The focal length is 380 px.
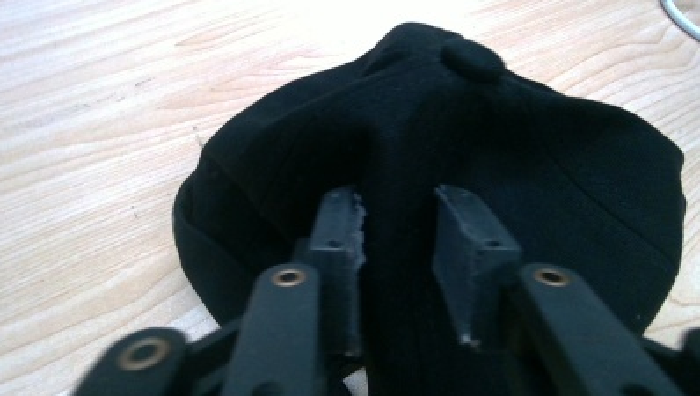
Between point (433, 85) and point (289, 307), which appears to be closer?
point (289, 307)

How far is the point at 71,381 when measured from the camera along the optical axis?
15.8 centimetres

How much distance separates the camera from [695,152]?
20.8 centimetres

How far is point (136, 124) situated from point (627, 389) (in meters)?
0.252

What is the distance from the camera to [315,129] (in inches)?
4.00

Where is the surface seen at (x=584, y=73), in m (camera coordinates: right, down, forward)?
(0.152, -0.081, 0.241)

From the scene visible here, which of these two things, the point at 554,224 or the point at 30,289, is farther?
the point at 30,289

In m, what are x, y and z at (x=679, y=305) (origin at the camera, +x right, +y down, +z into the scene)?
(0.148, 0.048, 0.166)

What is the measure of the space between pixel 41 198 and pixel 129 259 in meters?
0.067

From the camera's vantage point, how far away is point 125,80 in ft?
0.807

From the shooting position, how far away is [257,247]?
140mm

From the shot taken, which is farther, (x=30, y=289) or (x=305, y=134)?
(x=30, y=289)

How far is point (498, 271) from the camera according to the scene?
74mm

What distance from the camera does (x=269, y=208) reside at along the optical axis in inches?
4.76

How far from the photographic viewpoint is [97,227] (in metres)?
0.193

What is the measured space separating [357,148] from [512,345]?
61 mm

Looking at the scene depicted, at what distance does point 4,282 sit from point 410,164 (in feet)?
0.656
